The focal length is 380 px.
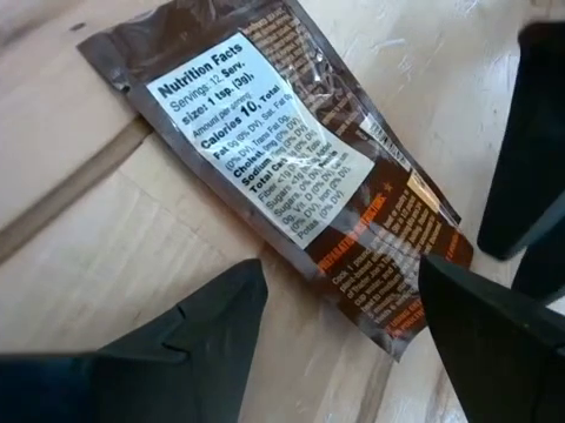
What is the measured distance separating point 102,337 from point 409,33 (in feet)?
0.532

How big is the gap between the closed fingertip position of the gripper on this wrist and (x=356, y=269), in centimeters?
0.8

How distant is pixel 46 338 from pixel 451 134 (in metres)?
0.167

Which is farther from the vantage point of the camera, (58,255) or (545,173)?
(545,173)

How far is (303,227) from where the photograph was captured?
0.108 metres

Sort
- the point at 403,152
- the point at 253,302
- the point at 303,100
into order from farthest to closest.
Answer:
the point at 403,152 → the point at 303,100 → the point at 253,302

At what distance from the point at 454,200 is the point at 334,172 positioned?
0.250ft

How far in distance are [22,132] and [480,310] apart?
0.099 metres

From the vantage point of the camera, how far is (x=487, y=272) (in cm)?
16.5

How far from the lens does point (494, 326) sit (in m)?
0.068

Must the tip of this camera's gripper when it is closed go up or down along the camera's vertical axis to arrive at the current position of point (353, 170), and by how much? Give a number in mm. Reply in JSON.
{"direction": "up", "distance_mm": 31}

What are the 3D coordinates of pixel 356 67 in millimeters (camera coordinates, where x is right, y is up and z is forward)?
(27, 53, 140)

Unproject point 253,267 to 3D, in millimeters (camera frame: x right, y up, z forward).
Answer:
(-7, -14, 98)

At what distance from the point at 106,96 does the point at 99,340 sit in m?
0.055

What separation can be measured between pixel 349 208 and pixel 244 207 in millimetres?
34

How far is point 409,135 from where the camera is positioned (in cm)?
15.2

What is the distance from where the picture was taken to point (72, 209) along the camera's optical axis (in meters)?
0.084

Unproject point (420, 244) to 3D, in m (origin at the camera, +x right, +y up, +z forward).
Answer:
(0.047, -0.011, 0.128)

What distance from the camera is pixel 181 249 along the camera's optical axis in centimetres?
9.6

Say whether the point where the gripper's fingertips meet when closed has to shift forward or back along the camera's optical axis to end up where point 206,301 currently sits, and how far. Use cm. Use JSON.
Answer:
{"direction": "back", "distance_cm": 3.1}

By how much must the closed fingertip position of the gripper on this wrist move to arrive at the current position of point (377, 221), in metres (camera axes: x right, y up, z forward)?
(0.014, 0.015, 0.012)

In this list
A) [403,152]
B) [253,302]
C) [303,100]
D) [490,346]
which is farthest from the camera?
[403,152]

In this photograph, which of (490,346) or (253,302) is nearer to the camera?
(490,346)

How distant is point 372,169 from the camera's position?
12.5cm

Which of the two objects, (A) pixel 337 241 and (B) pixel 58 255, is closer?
(B) pixel 58 255

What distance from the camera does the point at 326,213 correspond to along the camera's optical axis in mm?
112

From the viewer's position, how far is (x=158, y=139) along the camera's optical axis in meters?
0.096
